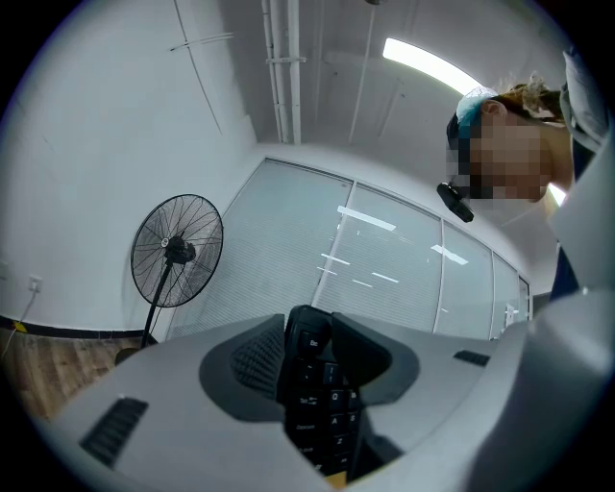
At what distance from the camera does the spot at pixel [434, 292] appear? Answer in a sentence.
I'd estimate 40.4 inches.

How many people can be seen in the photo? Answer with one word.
One

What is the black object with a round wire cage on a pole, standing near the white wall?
A standing fan

Work out how far the spot at pixel [306, 246] is from the camera's viewpoint. Tell me briefly.
Looks like 45.6 inches.

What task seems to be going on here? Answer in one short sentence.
The gripper is holding a black keyboard between its jaws.

